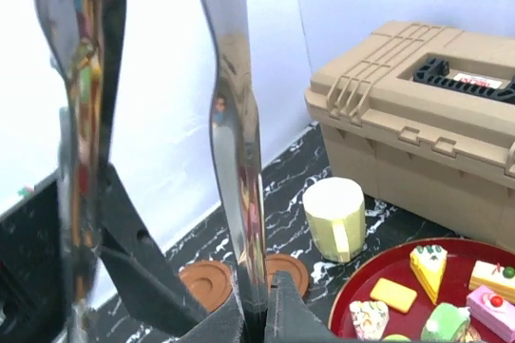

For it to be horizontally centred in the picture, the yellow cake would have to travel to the left.
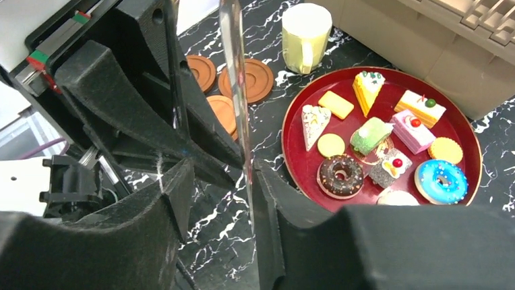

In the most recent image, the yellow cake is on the right.
